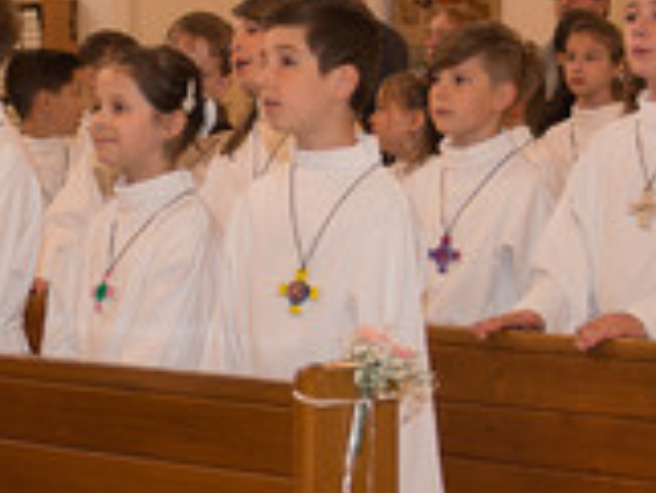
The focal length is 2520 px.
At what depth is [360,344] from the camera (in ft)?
11.4

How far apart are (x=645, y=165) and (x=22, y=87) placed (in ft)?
9.42

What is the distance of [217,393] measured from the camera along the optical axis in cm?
359

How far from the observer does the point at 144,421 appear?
3.72 metres

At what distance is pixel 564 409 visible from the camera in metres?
4.65

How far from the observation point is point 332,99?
15.1 feet

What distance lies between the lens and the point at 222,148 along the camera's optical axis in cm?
676

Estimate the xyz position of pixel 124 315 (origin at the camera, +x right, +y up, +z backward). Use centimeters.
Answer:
(-39, -13, -474)

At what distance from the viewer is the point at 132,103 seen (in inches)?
186

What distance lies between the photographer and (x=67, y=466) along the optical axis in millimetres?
3854

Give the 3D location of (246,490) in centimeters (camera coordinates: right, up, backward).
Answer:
(-12, -35, -356)

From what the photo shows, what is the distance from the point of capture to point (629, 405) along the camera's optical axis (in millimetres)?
4526

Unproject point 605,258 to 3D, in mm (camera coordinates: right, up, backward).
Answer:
(595, -26, -5464)
